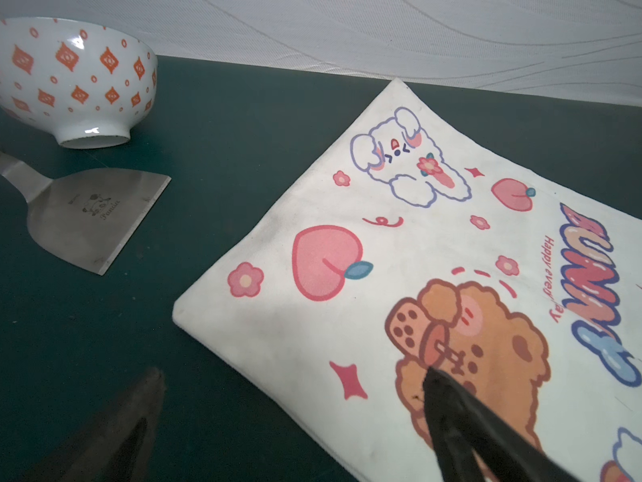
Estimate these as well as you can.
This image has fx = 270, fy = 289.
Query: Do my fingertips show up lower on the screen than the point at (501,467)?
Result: No.
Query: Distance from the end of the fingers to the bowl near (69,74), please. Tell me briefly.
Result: Close to 0.217 metres.
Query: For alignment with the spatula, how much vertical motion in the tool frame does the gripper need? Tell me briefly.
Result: About 0.016 metres up.
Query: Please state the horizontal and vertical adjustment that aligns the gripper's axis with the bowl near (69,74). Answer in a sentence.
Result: It's 0.142 metres to the left and 0.095 metres up.
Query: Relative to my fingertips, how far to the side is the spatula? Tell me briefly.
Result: Best guess: 0.146 metres to the left.
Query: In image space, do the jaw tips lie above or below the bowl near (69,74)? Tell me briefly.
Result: In the photo, the jaw tips are below the bowl near (69,74).
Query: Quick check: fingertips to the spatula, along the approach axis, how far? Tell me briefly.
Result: Around 0.115 metres forward.
